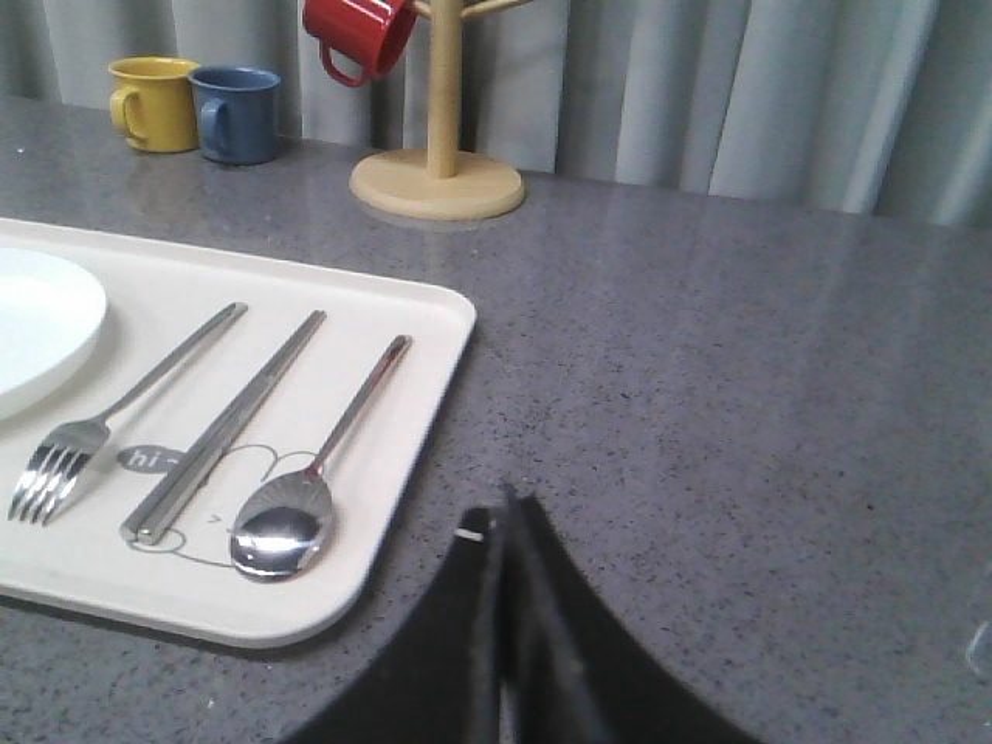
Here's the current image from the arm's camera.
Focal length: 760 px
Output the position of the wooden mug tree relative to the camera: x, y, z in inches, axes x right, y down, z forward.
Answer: (-1.6, -5.6, 25.1)
